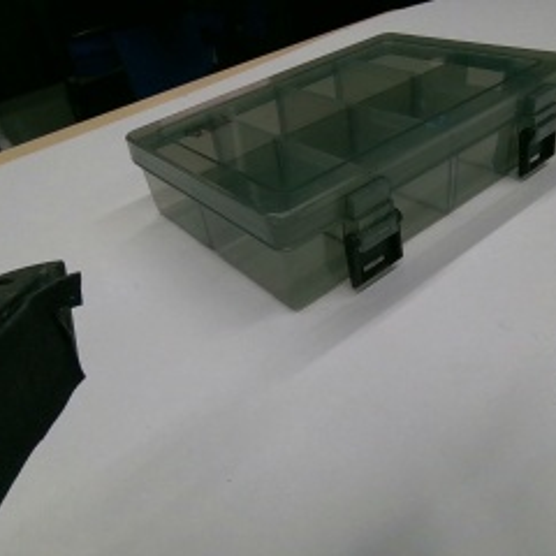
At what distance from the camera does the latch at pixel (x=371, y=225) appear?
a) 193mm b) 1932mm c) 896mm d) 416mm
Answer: a
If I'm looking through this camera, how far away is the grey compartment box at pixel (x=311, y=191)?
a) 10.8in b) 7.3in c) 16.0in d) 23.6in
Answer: b
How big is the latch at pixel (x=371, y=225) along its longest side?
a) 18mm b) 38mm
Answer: b
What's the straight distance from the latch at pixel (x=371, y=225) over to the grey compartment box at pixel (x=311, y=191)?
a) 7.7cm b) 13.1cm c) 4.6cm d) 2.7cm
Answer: d
